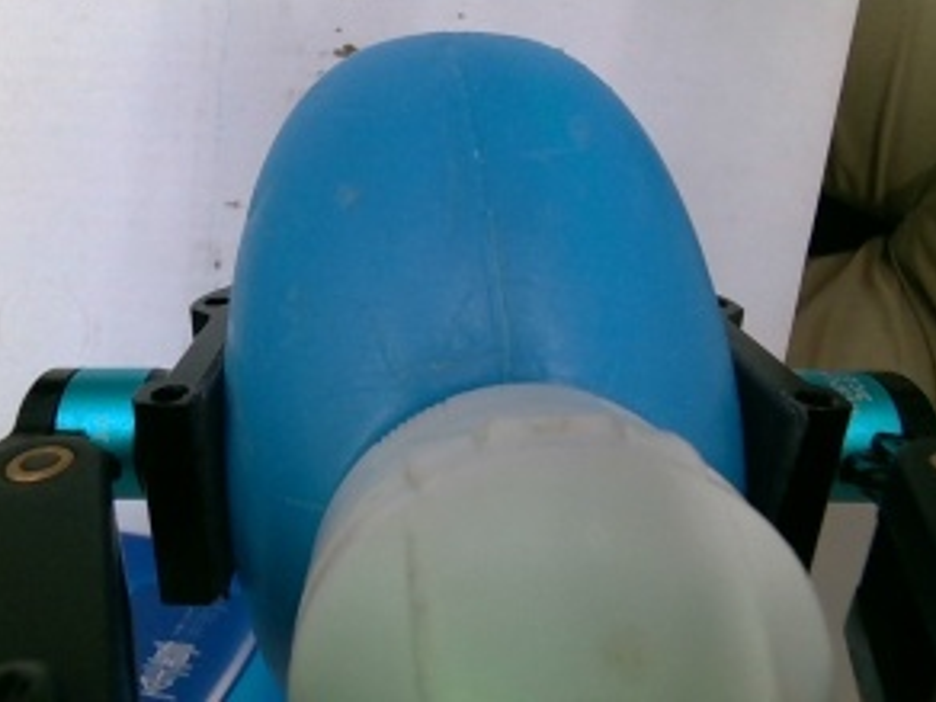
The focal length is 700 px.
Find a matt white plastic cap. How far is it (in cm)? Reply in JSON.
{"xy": [549, 565], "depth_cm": 5.3}
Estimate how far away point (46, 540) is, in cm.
6.2
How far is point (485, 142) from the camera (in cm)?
8.6
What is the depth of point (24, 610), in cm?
5.5
